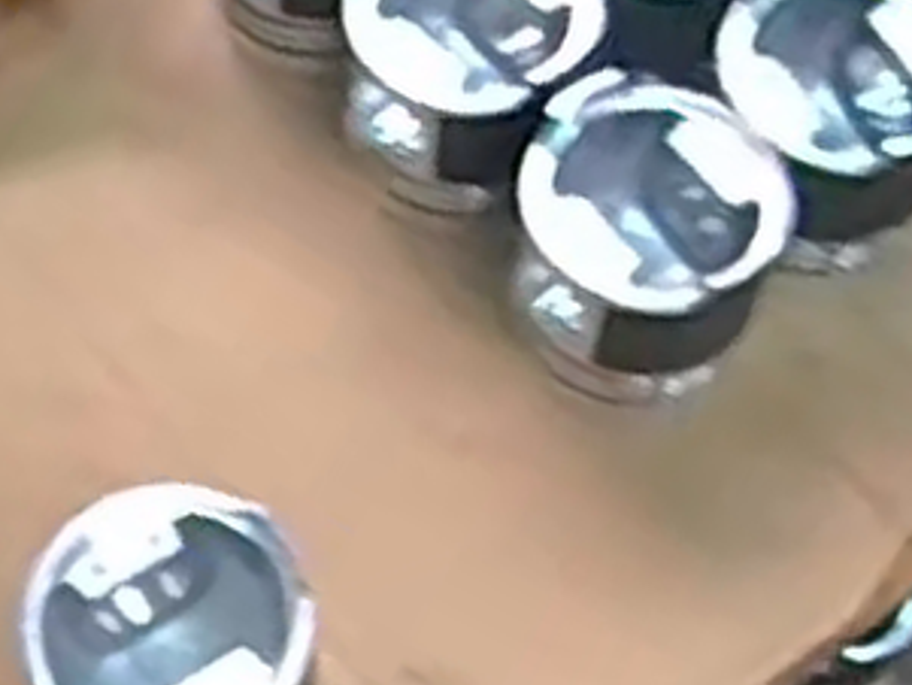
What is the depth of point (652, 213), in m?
0.735
